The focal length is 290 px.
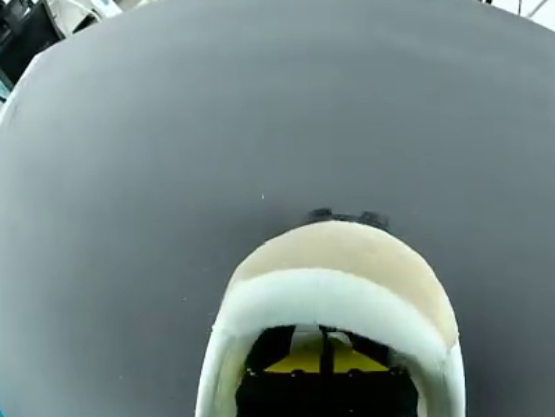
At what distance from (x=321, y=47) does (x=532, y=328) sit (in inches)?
10.43

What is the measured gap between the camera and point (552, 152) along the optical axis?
0.15 m

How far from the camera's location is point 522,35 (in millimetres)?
192

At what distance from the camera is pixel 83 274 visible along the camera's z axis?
204 millimetres

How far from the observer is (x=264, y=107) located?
0.21m

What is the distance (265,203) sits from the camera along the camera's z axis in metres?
0.18

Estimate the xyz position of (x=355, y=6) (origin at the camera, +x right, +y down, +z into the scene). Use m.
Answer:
(0.069, -0.208, 0.240)

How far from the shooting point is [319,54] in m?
0.22

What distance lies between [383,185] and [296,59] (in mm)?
134

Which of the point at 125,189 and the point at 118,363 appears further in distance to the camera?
the point at 125,189

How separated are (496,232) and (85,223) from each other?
12.39 inches

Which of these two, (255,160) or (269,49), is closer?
(255,160)

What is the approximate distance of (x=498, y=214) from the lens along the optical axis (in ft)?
0.48

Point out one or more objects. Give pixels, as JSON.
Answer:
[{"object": "shoe", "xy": [337, 291]}]

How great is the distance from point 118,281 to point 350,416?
0.19m

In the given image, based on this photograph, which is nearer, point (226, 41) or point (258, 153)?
point (258, 153)

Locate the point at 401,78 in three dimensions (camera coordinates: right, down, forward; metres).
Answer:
(0.091, -0.102, 0.196)

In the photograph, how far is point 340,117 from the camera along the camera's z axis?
0.19 metres
